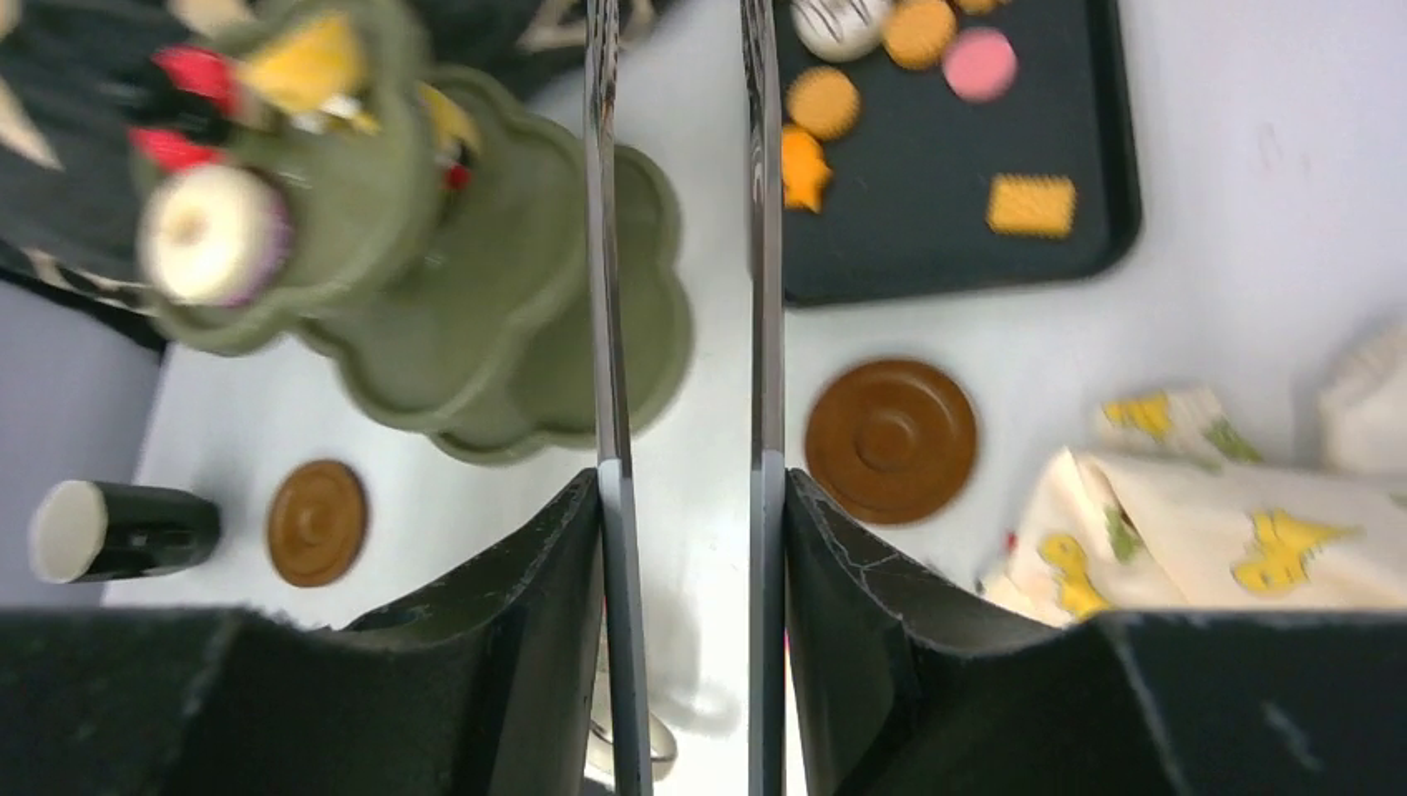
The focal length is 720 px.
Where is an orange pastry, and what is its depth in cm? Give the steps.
Position in the image: (823, 95)
Opposite edges: (805, 130), (844, 72)
Span in the image = sqrt((844 - 805)**2 + (130 - 72)**2) = 70 px
Real span ~ 4.9 cm
Depth = focal length * real span / span in the image = 720 * 4.9 / 70 = 50.4 cm
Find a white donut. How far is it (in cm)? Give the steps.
Position in the image: (213, 236)
Opposite edges: (214, 165), (214, 304)
Span in the image = 304 - 165 = 139 px
Real span ~ 6.7 cm
Depth = focal length * real span / span in the image = 720 * 6.7 / 139 = 34.7 cm
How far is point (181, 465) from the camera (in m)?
0.704
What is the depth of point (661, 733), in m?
0.456
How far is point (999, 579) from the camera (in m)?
0.386
